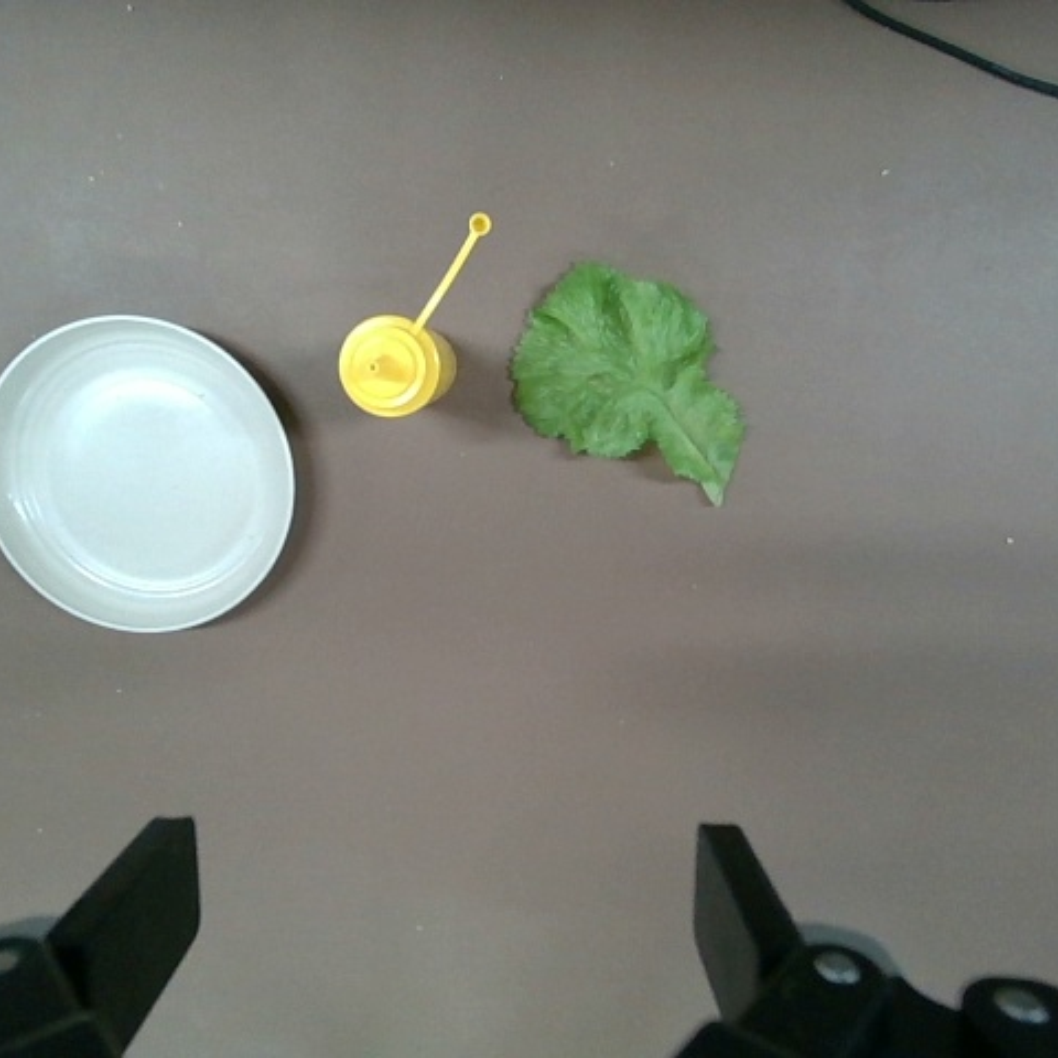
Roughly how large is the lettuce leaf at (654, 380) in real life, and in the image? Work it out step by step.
Physical size ≈ 14.2 cm
Opposite edges: (526, 333), (738, 412)
Size in pixels = √((738 − 526)² + (412 − 333)²) = 226 px
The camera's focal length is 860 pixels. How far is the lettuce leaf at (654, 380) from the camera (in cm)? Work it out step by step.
Depth = focal length × physical size ÷ size in pixels = 860 × 14.2 ÷ 226 = 54.0 cm
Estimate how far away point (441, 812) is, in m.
0.597
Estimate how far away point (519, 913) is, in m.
0.612
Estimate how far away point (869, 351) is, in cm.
53.6
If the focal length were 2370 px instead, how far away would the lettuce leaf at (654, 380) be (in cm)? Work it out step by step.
Depth = focal length × physical size ÷ size in pixels = 2370 × 14.2 ÷ 226 = 148.9 cm
